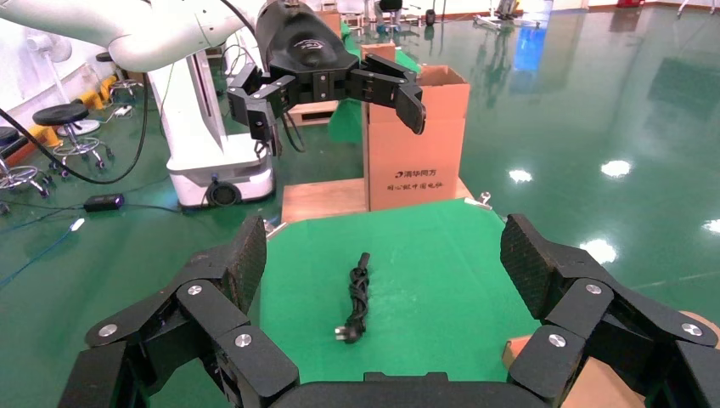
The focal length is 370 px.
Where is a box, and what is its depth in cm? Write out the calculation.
Location: (411, 161)
Edges: (363, 139), (462, 136)
Size in the image = √((462 - 363)² + (139 - 136)²) = 99 px
Physical size ≈ 43.8 cm
Depth = focal length · physical size / size in the image = 370 · 43.8 / 99 = 163.7 cm
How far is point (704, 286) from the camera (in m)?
1.600
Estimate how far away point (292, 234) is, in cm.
95.6
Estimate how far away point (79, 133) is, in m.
3.495
